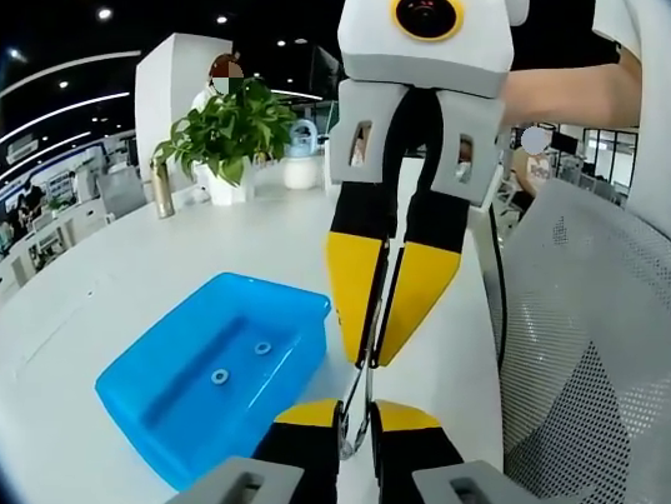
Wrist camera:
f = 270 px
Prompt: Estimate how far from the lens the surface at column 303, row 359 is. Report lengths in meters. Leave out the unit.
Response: 0.172

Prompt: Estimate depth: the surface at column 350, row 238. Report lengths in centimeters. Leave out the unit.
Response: 9.5

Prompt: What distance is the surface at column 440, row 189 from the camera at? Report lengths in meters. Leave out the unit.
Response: 0.092

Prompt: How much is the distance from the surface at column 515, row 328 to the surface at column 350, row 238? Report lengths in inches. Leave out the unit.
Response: 8.8

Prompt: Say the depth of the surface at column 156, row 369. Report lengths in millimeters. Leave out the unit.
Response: 161

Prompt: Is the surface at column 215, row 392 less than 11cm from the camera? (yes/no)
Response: no

